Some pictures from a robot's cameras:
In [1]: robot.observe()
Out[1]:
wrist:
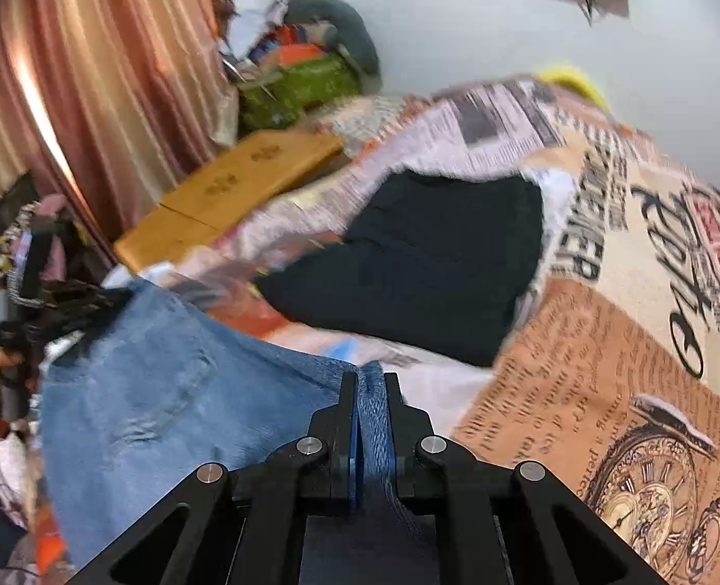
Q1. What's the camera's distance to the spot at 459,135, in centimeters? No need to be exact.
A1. 43 cm

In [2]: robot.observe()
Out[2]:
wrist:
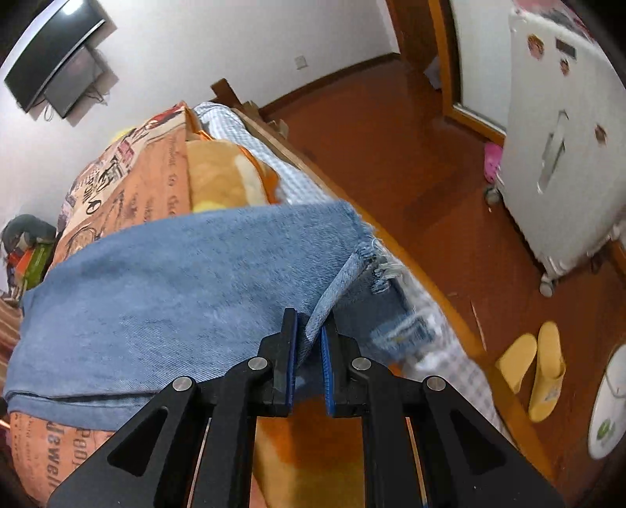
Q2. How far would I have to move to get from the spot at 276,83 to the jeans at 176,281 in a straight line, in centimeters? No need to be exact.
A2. 170 cm

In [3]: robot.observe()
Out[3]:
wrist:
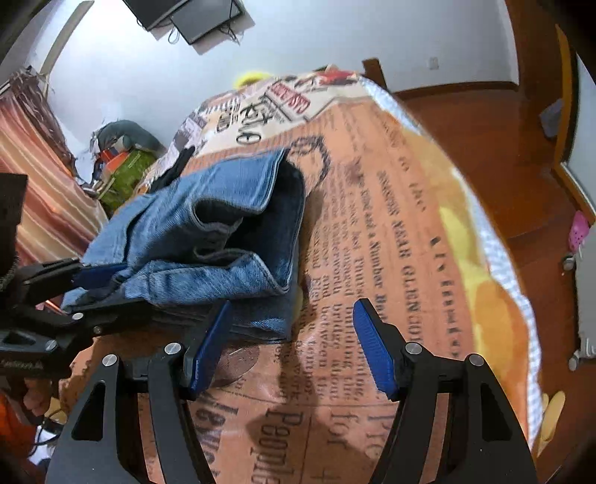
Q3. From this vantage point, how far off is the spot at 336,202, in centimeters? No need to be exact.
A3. 22 cm

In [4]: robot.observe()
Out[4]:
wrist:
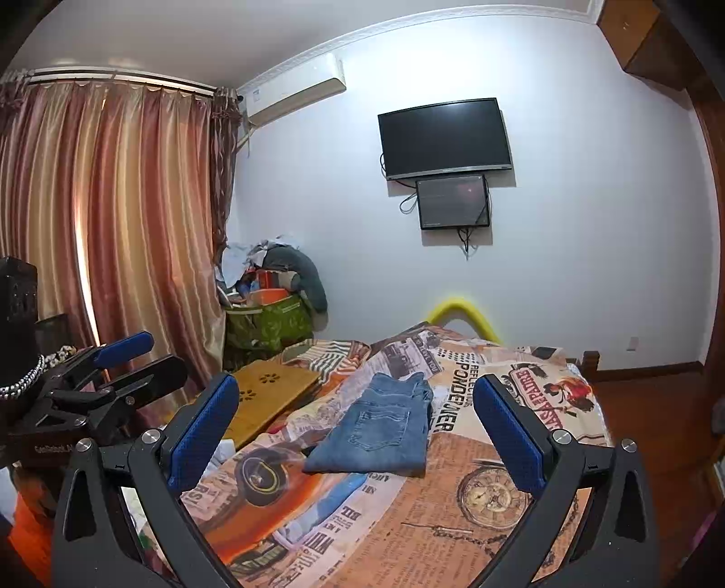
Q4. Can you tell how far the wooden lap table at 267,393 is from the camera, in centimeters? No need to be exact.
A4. 87 cm

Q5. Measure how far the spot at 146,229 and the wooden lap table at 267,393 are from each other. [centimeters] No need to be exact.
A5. 137 cm

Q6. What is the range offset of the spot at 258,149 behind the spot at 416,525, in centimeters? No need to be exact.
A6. 167 cm

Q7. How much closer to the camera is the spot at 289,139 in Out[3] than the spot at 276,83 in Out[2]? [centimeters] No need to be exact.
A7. 96 cm

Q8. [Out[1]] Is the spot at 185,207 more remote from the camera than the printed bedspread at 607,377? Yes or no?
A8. Yes

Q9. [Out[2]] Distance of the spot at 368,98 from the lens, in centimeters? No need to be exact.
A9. 116 cm

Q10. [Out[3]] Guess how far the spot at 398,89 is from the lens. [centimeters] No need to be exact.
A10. 120 cm

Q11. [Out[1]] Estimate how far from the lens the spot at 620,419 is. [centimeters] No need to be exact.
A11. 13 cm

